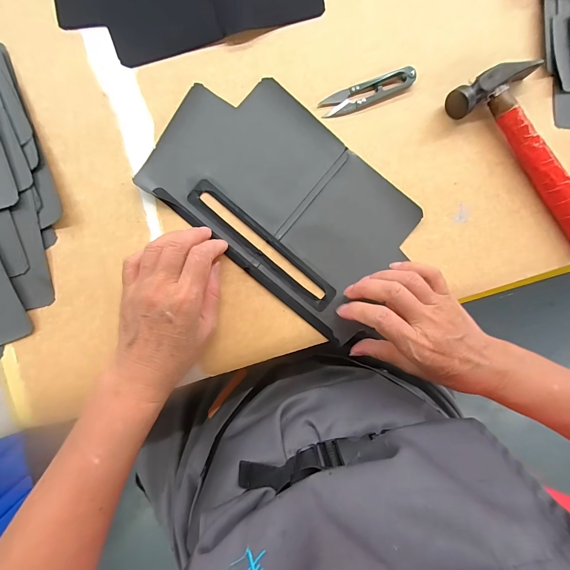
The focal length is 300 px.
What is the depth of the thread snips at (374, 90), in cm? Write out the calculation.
Edge pixels: (318, 108), (416, 73)
Physical size ~ 10.7 cm
Size in pixels = sqrt((416 - 318)**2 + (108 - 73)**2) = 104 px
Distance from the camera = focal length * physical size / size in pixels = 300 * 10.7 / 104 = 30.9 cm
